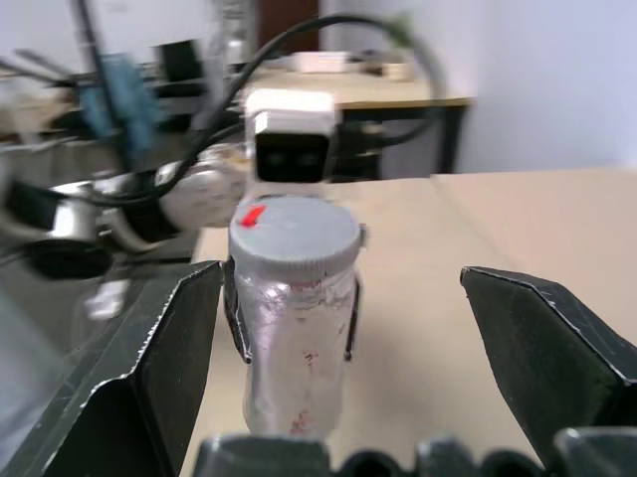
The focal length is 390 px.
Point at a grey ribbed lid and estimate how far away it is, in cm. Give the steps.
Location: (304, 238)
Edges: (230, 239), (360, 239)
Span in the image = 360 - 230 = 130 px
Real span ≈ 4.8 cm
Distance = focal length · real span / span in the image = 390 · 4.8 / 130 = 14.4 cm
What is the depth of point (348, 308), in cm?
15.5
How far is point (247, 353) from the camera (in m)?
0.17
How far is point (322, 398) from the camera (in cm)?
16.2
